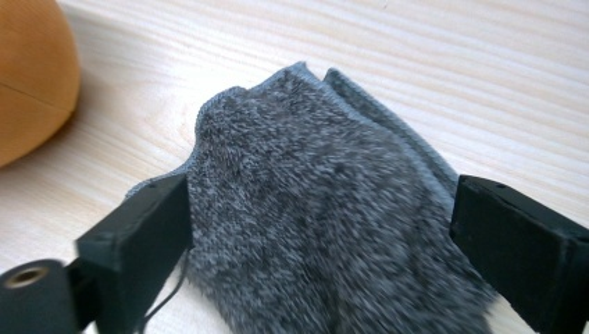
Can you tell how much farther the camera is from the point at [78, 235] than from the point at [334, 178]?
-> 2.5 cm.
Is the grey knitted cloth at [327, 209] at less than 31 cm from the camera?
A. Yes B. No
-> A
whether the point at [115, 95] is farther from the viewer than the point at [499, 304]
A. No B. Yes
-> B
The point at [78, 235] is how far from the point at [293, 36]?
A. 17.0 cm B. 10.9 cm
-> A
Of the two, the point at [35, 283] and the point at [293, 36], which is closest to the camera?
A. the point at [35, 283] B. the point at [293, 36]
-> A
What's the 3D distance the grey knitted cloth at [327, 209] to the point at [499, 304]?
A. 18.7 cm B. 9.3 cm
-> B
